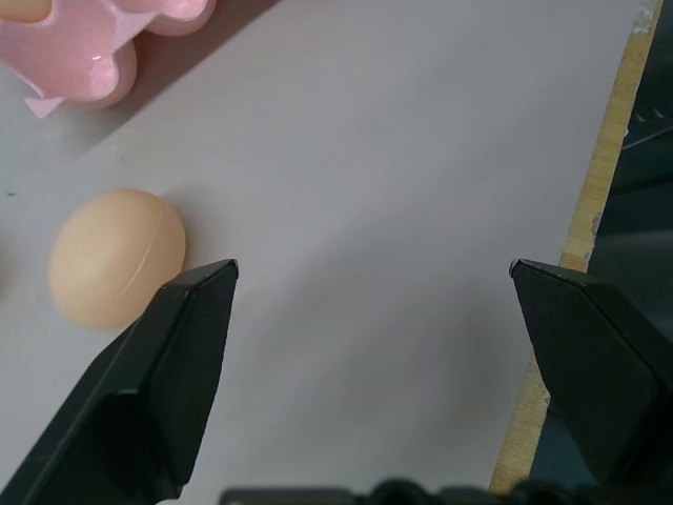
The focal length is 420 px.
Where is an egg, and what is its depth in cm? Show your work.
Pixel: (118, 249)
Endpoints: (63, 312), (164, 200)
Apparent size = √((164 - 63)² + (312 - 200)²) = 151 px
Actual size ≈ 4.7 cm
Distance = focal length · actual size / apparent size = 420 · 4.7 / 151 = 13.1 cm
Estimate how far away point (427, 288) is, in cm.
14.1
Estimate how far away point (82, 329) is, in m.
0.154
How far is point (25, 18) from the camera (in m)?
0.161
